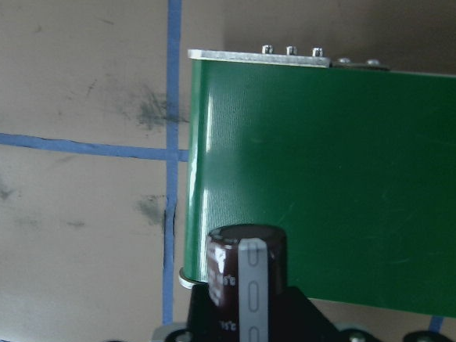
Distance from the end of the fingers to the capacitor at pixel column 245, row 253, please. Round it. about 0.05 m
